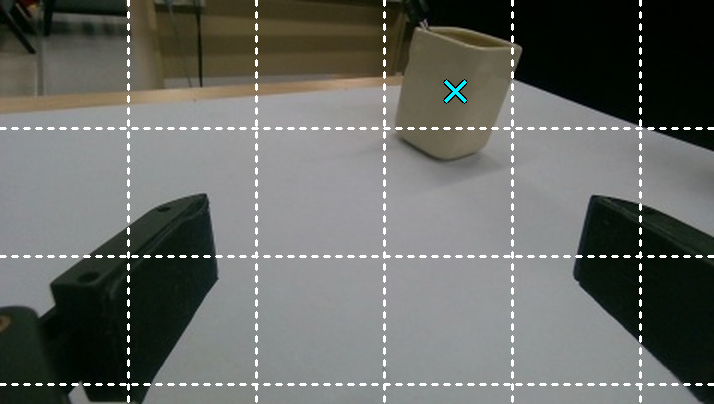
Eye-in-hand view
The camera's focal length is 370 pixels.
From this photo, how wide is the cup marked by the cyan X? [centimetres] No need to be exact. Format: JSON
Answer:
{"estimate_cm": 10}
